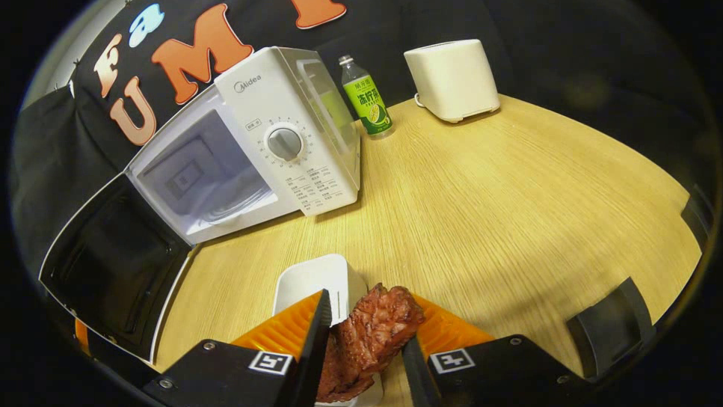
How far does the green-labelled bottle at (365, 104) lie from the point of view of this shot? about 44.0cm
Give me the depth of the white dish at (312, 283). about 20.0cm
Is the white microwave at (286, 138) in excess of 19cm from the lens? yep
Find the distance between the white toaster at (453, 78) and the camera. about 31.8cm
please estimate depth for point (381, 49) about 55.8cm
